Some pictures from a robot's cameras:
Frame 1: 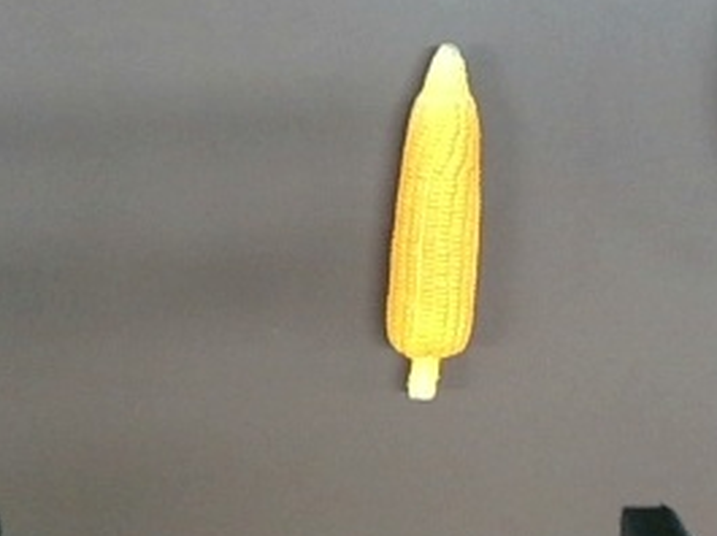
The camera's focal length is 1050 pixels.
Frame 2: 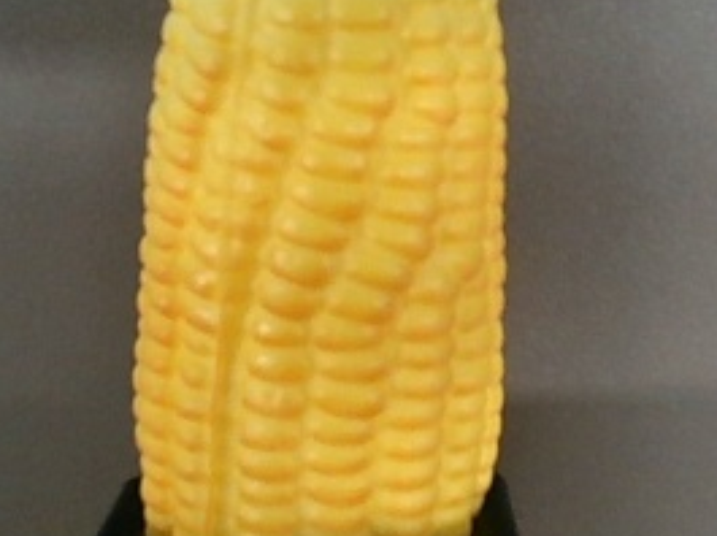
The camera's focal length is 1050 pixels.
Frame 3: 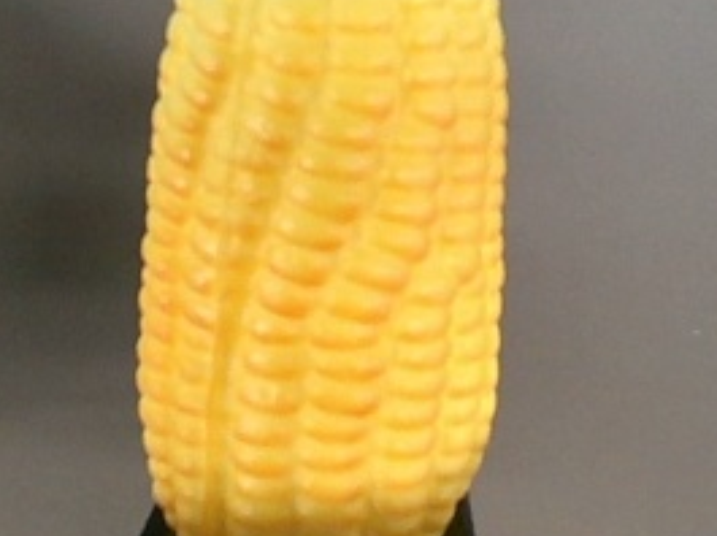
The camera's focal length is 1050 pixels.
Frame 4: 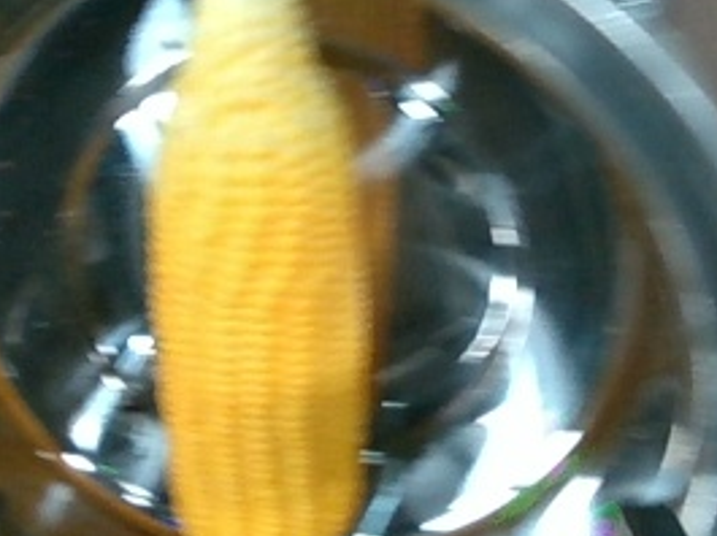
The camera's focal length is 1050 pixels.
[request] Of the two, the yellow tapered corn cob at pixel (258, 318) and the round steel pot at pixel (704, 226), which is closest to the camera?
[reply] the round steel pot
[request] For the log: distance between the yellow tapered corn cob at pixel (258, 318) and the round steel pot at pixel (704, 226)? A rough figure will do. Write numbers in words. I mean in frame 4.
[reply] nine centimetres
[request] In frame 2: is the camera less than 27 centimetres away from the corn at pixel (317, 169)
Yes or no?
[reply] yes
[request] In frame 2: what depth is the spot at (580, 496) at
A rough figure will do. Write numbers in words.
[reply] seventeen centimetres
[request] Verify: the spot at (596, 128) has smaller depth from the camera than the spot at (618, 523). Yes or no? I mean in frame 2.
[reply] yes
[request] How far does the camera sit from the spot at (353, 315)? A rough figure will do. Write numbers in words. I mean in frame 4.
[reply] twenty-two centimetres
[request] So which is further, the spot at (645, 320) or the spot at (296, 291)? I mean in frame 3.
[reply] the spot at (645, 320)
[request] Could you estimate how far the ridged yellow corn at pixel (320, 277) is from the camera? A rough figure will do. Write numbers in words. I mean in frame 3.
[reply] eleven centimetres
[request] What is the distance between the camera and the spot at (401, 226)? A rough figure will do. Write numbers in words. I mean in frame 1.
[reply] sixty-one centimetres
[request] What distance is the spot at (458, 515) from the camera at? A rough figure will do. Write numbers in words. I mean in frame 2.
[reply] thirteen centimetres
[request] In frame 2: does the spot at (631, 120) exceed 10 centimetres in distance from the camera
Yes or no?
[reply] yes
